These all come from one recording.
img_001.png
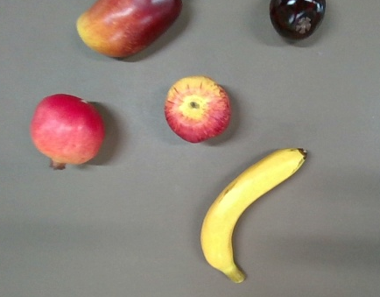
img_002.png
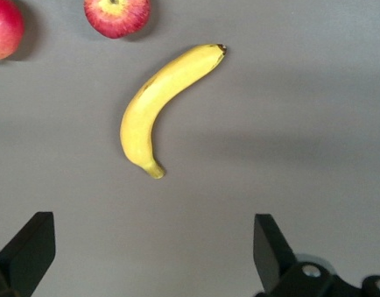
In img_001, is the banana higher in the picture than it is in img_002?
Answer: no
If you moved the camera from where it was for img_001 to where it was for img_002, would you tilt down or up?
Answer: down
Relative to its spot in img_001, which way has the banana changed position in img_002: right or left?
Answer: left
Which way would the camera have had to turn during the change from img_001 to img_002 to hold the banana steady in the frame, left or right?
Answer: left
